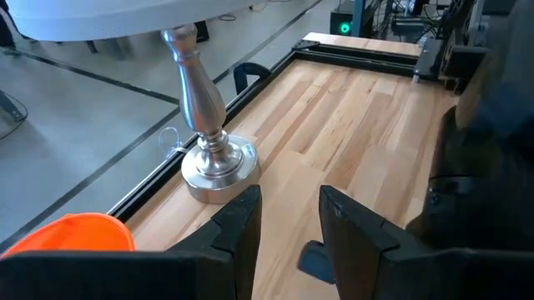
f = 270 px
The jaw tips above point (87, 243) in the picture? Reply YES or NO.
YES.
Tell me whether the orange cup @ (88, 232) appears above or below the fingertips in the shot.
Below.
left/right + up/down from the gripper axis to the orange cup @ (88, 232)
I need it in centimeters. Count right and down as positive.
[-21.0, 12.9]
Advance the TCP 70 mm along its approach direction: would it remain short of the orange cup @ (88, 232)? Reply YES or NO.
YES.
